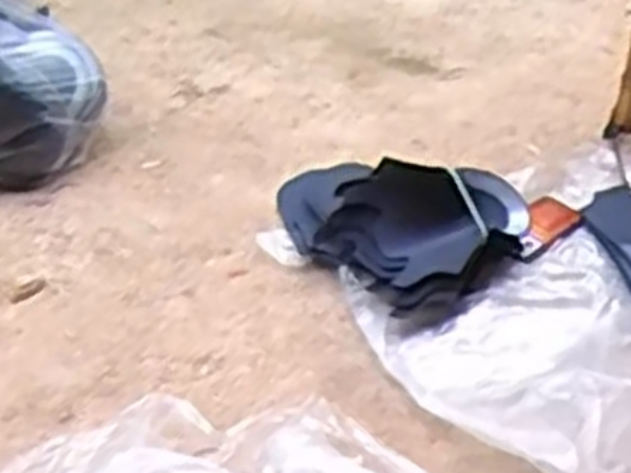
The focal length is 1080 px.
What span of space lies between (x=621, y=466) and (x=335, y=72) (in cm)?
94.4

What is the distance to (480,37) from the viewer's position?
6.597ft

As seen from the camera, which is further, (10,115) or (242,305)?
(10,115)

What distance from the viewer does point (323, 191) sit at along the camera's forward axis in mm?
1539

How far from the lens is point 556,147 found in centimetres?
172.6

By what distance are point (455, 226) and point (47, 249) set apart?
560 millimetres

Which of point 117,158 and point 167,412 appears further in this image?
point 117,158

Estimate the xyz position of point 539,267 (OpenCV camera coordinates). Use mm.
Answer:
(299, 42, 1475)

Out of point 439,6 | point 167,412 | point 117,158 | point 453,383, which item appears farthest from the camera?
point 439,6

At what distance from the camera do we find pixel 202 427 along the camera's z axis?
3.875 feet

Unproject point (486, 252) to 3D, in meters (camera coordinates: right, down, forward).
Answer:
(0.225, 0.021, 1.452)

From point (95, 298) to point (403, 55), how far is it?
0.81m

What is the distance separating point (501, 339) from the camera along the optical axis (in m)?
1.37

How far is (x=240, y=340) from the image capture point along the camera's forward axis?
1345 millimetres

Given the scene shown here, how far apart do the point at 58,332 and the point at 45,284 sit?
10.3 centimetres

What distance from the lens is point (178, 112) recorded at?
1.76m

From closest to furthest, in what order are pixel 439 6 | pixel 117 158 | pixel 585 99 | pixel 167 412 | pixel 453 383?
pixel 167 412 → pixel 453 383 → pixel 117 158 → pixel 585 99 → pixel 439 6

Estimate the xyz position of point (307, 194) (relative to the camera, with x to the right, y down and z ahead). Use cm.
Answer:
(-1.3, -6.1, 155.0)

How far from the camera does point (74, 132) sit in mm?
1583

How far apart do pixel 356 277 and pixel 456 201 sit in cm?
16.8

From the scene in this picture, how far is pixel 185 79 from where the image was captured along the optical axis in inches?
72.55

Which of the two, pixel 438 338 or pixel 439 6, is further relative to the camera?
pixel 439 6

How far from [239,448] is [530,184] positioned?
2.244ft
